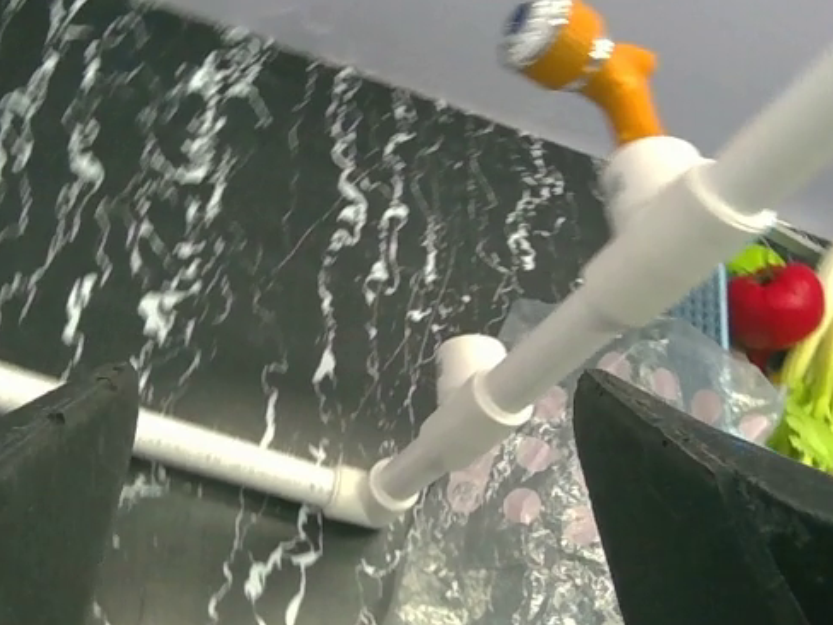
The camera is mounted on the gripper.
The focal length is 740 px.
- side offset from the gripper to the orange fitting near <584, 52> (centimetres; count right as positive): +9
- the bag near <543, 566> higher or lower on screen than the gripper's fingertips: lower
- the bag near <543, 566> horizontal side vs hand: right
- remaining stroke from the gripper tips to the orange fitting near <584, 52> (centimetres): 19
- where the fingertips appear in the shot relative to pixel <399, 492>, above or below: above
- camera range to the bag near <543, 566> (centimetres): 51
